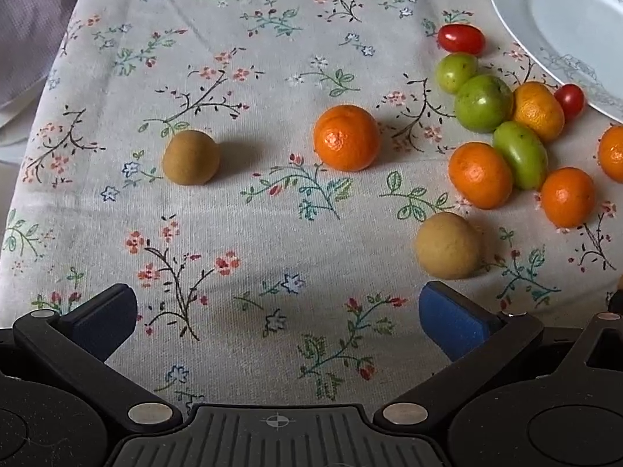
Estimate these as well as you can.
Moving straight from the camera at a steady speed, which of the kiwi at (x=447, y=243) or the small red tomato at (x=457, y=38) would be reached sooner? The kiwi.
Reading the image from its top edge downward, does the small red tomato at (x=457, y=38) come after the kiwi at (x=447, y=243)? No.
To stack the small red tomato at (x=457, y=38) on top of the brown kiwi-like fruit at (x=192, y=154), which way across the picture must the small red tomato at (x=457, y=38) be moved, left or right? Left.
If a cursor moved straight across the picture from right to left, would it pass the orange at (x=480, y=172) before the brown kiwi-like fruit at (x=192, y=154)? Yes.
